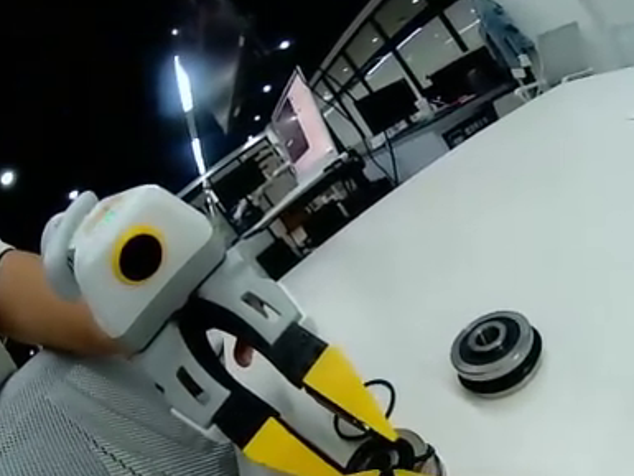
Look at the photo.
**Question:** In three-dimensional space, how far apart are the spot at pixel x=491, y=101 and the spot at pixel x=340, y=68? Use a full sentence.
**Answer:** The vector from the spot at pixel x=491, y=101 to the spot at pixel x=340, y=68 has a length of 3.08 m.

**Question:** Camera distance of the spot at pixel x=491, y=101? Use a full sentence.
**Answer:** In camera coordinates, the spot at pixel x=491, y=101 has a depth of 2.01 m.

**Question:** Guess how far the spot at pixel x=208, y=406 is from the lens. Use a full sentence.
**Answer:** Looking through the camera, the spot at pixel x=208, y=406 is about 0.14 m away.

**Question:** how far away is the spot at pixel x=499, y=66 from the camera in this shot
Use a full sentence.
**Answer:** The z-distance from the camera to the spot at pixel x=499, y=66 is 2.06 m.

